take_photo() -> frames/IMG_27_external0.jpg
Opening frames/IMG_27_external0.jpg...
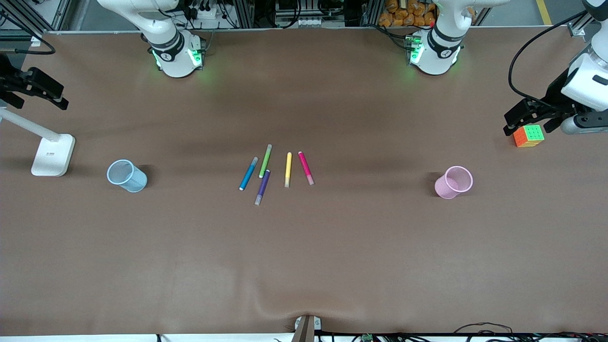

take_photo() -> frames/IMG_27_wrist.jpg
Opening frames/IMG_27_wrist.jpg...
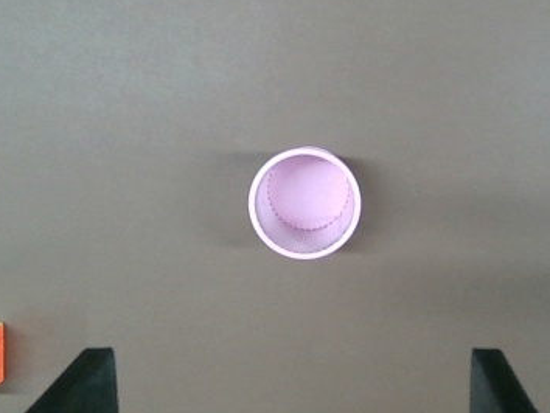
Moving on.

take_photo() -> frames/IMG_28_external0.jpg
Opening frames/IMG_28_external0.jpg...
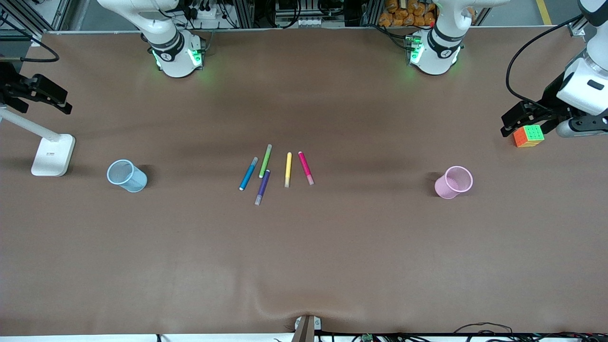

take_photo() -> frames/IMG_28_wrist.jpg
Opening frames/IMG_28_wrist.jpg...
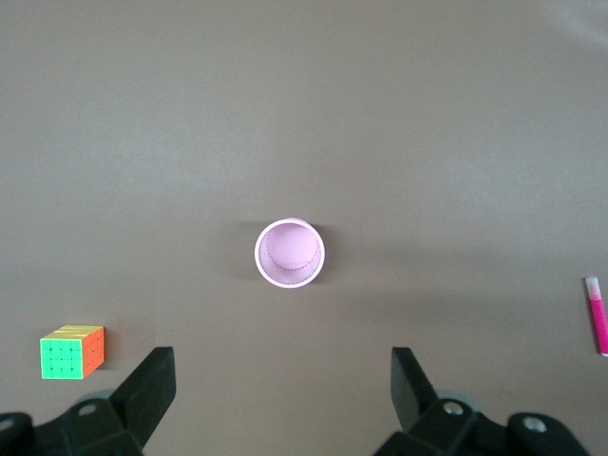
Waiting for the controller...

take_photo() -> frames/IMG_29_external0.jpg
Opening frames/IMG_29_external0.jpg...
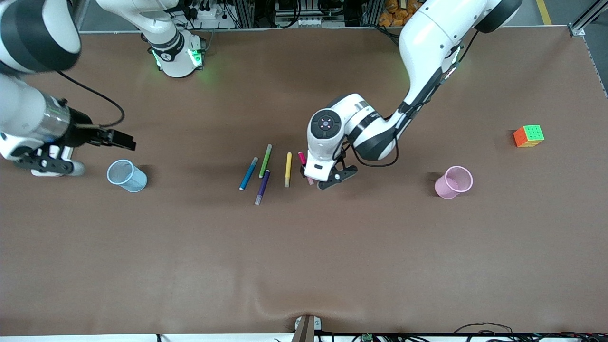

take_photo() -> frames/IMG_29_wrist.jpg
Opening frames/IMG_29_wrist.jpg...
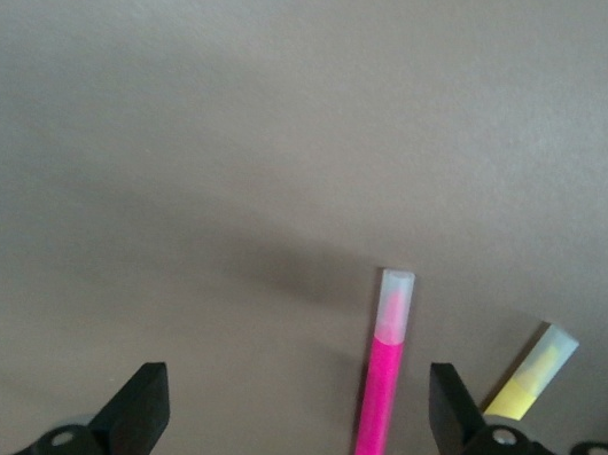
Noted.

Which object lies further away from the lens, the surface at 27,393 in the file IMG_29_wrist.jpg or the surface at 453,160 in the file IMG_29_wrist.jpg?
the surface at 27,393 in the file IMG_29_wrist.jpg
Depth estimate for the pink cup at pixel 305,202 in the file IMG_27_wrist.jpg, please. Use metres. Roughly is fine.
approx. 0.58 m
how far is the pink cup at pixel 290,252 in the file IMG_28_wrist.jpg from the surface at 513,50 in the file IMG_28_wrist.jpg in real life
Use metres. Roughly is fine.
approx. 0.45 m
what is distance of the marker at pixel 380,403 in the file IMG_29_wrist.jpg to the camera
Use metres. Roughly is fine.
approx. 0.23 m
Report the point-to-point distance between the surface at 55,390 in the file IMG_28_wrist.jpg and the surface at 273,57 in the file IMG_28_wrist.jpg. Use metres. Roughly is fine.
approx. 0.63 m
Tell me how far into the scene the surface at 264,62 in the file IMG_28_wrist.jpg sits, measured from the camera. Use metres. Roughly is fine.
approx. 0.55 m
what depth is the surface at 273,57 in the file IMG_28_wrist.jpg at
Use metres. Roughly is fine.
approx. 0.55 m
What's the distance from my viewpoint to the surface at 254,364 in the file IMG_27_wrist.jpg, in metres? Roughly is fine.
approx. 0.61 m
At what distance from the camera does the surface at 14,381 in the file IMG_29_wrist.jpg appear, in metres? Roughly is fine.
approx. 0.26 m
